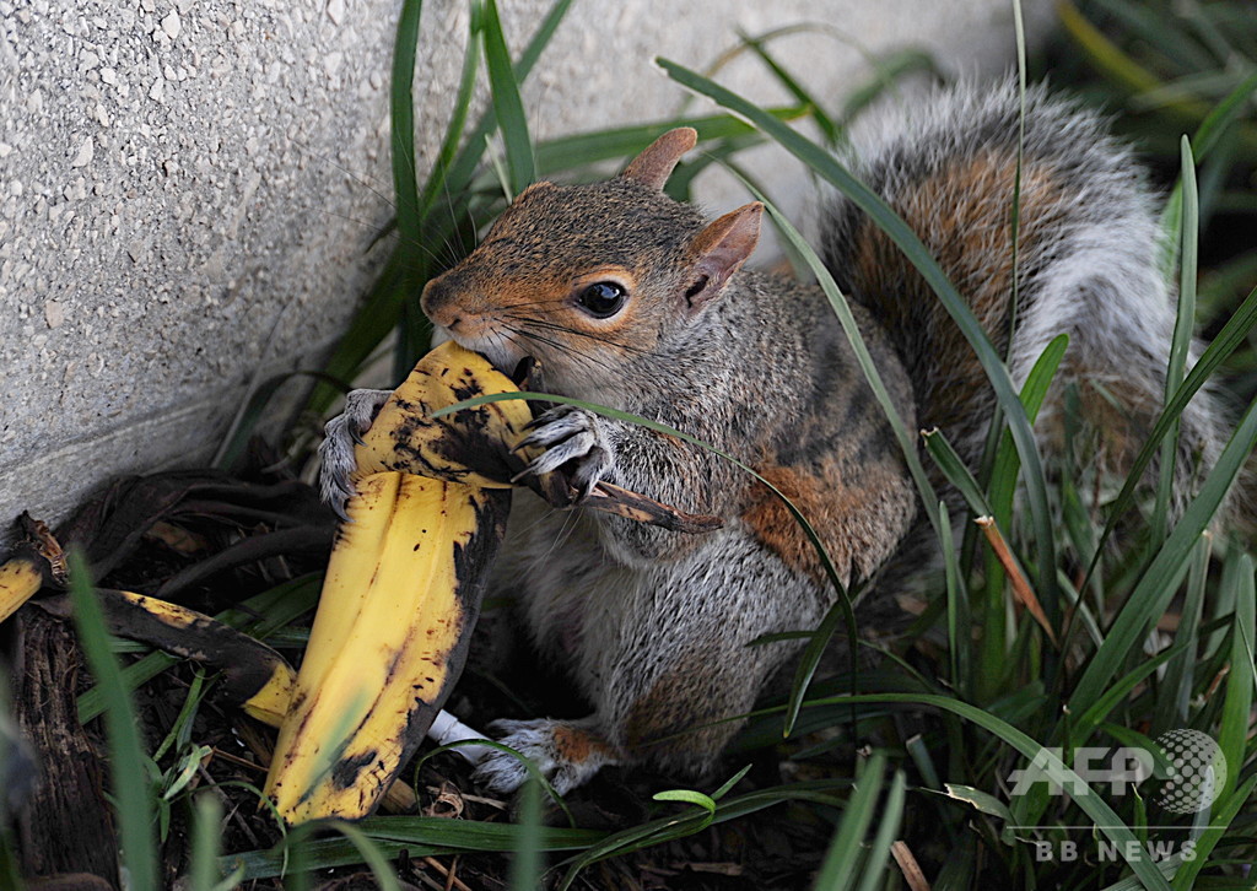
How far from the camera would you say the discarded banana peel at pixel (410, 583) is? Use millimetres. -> Approximately 325 mm.
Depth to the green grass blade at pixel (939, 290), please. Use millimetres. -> It's roughly 355 mm from the lens.
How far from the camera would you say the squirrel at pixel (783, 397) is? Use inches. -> 14.5 in, roughly.
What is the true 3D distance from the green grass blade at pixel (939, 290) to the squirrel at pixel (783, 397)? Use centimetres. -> Roughly 4.0 cm in a straight line.
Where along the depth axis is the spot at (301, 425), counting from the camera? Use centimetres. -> Roughly 39.3 cm.
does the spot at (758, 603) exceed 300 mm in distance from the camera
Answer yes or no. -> yes
